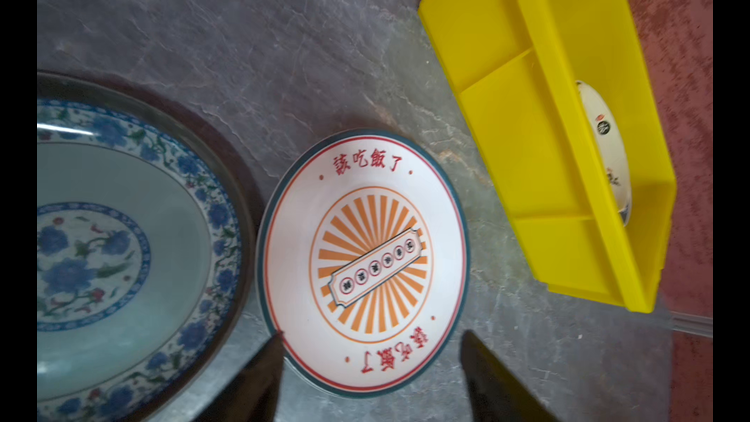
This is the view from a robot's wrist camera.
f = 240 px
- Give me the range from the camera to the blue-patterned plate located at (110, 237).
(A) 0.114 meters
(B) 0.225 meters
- A
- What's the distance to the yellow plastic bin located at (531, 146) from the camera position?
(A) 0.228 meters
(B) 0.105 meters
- A
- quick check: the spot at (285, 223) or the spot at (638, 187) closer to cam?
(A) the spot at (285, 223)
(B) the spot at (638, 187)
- A
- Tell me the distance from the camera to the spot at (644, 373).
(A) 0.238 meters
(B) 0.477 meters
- B
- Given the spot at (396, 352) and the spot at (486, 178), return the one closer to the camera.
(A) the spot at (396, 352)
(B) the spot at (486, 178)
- A
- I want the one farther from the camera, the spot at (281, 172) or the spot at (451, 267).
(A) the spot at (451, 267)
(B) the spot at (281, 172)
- A
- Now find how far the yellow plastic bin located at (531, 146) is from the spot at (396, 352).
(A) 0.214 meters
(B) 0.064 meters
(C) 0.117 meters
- A
